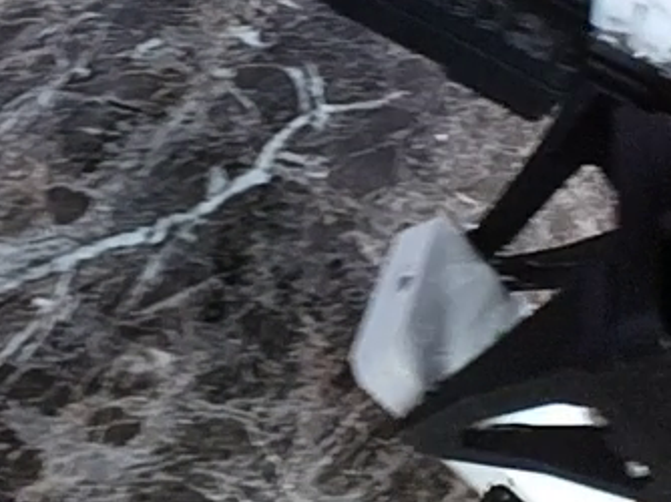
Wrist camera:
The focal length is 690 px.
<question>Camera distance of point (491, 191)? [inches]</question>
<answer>It's roughly 12 in from the lens.</answer>
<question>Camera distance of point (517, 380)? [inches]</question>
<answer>It's roughly 5 in from the lens.</answer>
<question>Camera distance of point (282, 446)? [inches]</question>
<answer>It's roughly 10 in from the lens.</answer>
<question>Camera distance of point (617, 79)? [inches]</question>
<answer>It's roughly 4 in from the lens.</answer>
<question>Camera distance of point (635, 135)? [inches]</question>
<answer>It's roughly 5 in from the lens.</answer>
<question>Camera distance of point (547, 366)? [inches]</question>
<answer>It's roughly 5 in from the lens.</answer>
